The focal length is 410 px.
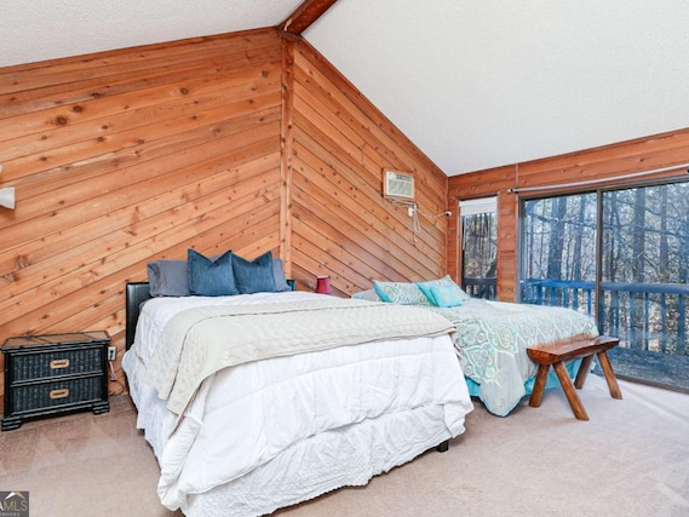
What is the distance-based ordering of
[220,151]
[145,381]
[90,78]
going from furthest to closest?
[220,151] > [90,78] > [145,381]

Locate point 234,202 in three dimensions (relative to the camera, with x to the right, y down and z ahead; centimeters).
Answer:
(-104, -53, 387)

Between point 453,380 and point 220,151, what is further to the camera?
point 220,151

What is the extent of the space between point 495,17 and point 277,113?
83.0 inches

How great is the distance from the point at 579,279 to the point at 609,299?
353mm

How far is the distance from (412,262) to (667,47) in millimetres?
3115

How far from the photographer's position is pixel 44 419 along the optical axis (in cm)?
271

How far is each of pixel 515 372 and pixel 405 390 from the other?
115 centimetres

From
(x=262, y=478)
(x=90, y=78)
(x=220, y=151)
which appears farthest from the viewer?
(x=220, y=151)

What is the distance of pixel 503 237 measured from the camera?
16.1ft

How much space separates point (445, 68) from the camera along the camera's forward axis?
12.9ft

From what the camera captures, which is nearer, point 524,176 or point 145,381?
point 145,381

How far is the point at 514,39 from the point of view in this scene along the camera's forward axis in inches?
133

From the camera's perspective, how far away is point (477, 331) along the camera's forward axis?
2.98 m

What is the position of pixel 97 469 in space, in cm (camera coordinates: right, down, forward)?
(-126, 108, 208)

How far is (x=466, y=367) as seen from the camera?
2977 millimetres

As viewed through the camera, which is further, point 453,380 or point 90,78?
point 90,78

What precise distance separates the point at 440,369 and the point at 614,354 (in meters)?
2.86

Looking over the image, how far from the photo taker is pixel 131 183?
332 centimetres

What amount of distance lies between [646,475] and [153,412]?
2558 mm

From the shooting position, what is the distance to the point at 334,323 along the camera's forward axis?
1993 mm

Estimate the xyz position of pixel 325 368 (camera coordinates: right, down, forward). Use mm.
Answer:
(-89, 503, 1877)

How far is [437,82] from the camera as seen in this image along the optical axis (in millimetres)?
4142
